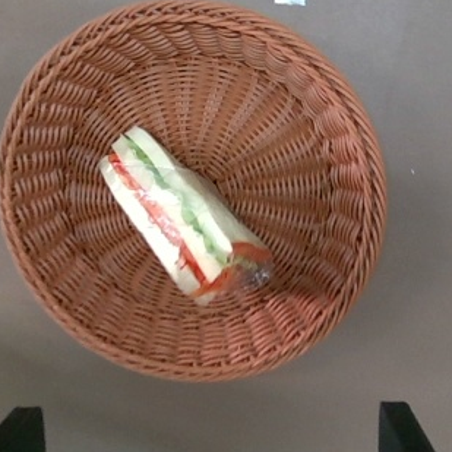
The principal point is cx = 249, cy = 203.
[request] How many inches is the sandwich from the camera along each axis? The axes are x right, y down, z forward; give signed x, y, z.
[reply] -1.8, 0.4, 15.3
